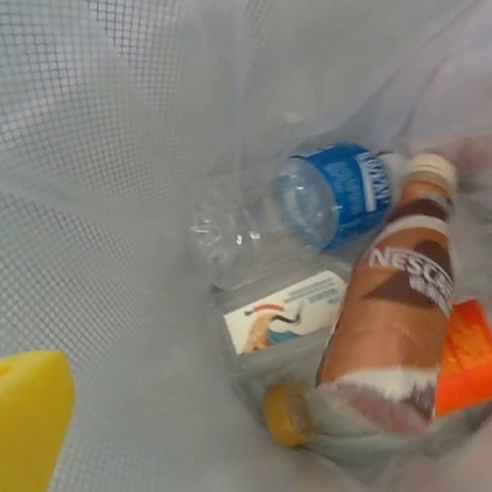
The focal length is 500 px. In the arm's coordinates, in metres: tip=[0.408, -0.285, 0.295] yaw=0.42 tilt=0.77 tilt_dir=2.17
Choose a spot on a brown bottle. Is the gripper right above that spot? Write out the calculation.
Brown bottle: pixel (385, 349)
Spot straight below the gripper: (347, 363)
Error right in the image ≈ 0.016 m
Error up in the image ≈ 0.006 m
Image right, in the arm's axes = (cos(yaw), sin(yaw)) = (cos(0.42), sin(0.42)) = (0.913, 0.408)
Image up, in the arm's axes = (-sin(yaw), cos(yaw)) = (-0.408, 0.913)
Move = error right × image right + error up × image up = 0.016 × (0.913, 0.408) + 0.006 × (-0.408, 0.913) = (0.012, 0.012) m
Target = tip + move = (0.408, -0.285) + (0.012, 0.012) = (0.420, -0.273) m
Length of the move = √(0.012² + 0.012²) = 0.017 m
Lined up (within 0.02 m)? 0.017 < 0.02, so yes
